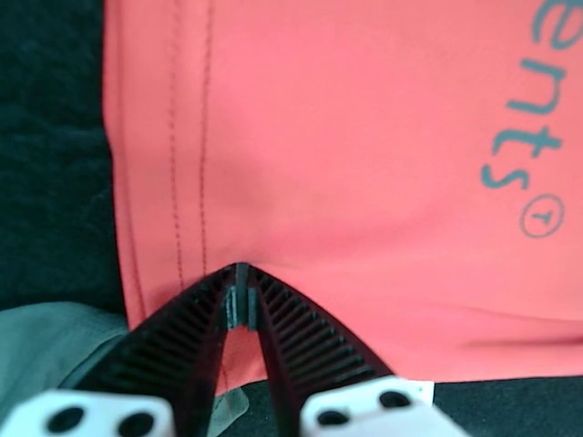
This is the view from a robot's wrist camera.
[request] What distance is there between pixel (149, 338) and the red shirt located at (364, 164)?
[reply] ~7.4 cm
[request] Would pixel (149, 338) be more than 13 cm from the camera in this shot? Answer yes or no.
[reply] no
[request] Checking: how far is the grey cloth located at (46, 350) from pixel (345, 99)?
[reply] ~11.6 cm
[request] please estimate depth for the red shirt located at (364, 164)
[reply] ~12.2 cm
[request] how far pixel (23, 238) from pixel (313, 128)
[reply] ~9.1 cm
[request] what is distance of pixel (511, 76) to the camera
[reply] ~12.6 cm
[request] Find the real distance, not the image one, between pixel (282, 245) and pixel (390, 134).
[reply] ~4.6 cm
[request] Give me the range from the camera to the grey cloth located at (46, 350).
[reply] ~12.5 cm
